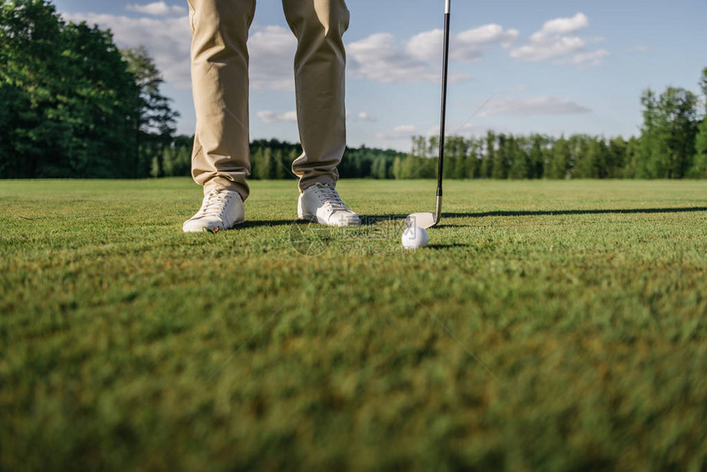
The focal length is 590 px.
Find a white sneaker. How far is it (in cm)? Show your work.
Pixel: (217, 212)
Opposite edges: (182, 229), (242, 200)
Size in pixels = √((242 − 182)² + (229 − 200)²) = 67 px
True size ≈ 14.5 cm
Distance = focal length × true size / size in pixels = 590 × 14.5 / 67 = 127.7 cm
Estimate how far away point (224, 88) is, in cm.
130.6
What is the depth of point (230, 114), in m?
1.32
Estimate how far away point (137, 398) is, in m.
0.55
